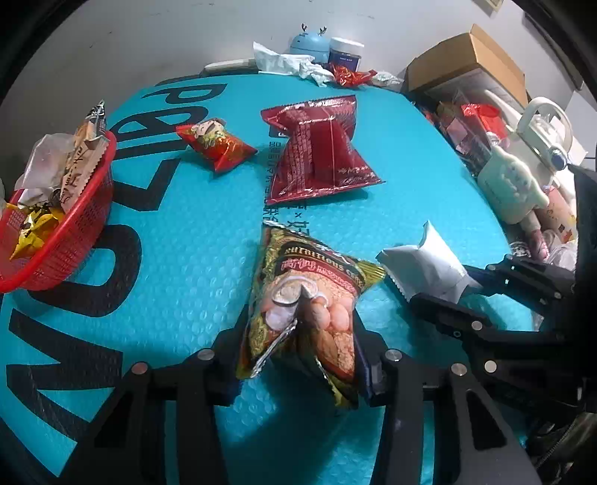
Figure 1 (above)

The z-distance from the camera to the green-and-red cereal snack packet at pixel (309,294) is 8.1 centimetres.
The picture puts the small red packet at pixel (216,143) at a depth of 17.2 centimetres.
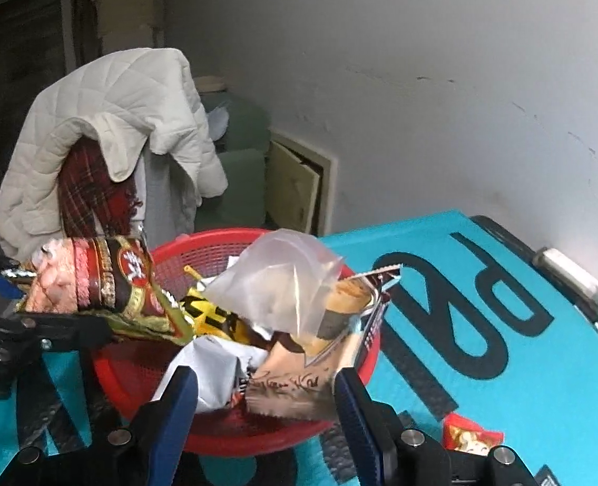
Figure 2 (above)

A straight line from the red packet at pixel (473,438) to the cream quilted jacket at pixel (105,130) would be 70.2 centimetres long.
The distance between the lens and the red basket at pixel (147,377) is 17.8 centimetres.
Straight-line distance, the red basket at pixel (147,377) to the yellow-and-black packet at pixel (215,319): 6.0 centimetres.
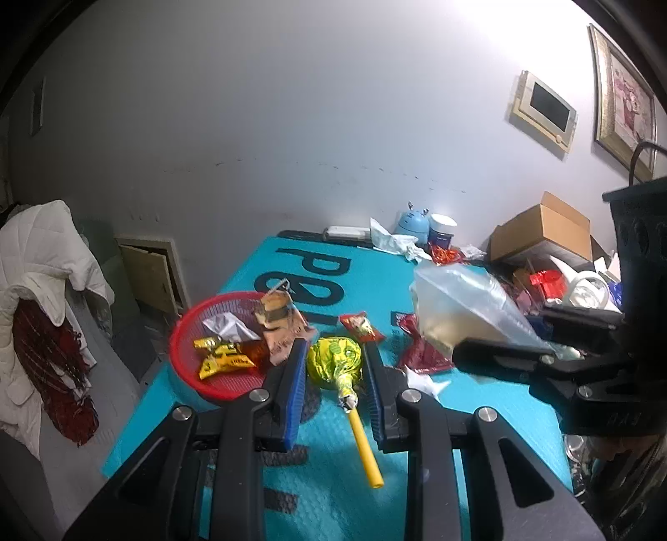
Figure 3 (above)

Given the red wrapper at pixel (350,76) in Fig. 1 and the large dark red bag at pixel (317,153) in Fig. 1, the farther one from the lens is the red wrapper.
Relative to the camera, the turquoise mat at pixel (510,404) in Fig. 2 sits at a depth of 19.9 centimetres.
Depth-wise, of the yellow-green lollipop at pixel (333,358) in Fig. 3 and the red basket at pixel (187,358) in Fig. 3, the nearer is the yellow-green lollipop.
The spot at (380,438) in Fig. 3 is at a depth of 6.6 centimetres.
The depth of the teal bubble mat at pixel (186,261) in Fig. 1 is 14.5 centimetres.
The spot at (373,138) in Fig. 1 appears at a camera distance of 25.1 centimetres.
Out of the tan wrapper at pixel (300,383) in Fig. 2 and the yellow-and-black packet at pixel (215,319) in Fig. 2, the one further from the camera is the yellow-and-black packet.
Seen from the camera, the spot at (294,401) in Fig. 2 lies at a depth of 13.7 centimetres.
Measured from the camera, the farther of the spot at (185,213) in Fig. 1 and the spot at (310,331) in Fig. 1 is the spot at (185,213) in Fig. 1.
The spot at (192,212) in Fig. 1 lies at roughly 16.6 centimetres from the camera.
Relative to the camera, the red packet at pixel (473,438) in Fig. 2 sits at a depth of 14.4 centimetres.
